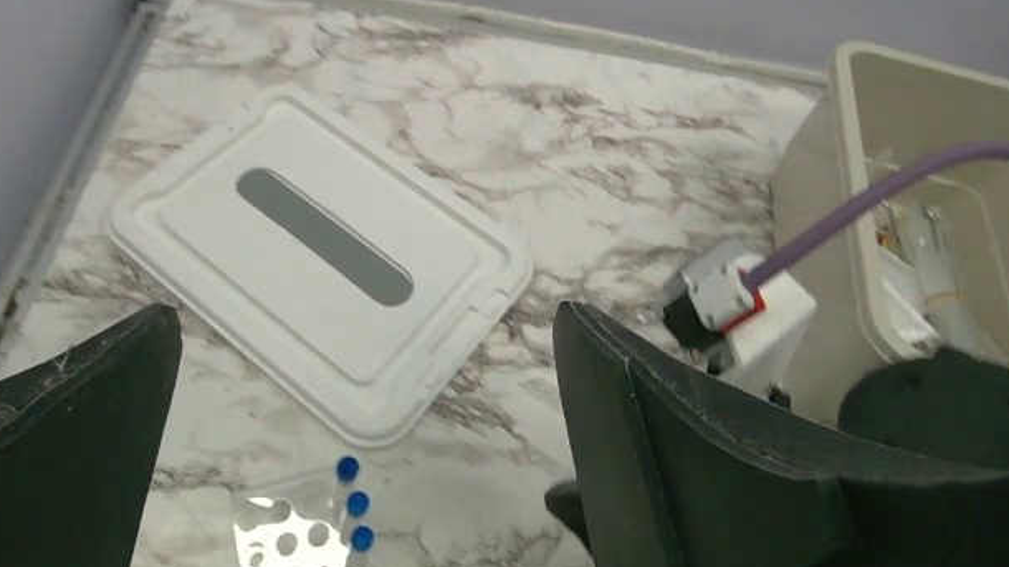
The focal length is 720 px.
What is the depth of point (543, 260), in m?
0.59
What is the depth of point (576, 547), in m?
0.47
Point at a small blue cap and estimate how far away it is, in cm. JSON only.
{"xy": [361, 538], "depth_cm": 45.4}
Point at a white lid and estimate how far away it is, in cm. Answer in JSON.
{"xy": [318, 248], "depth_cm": 55.4}
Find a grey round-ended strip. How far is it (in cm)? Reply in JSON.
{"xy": [265, 190], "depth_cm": 57.8}
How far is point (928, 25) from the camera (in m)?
0.71
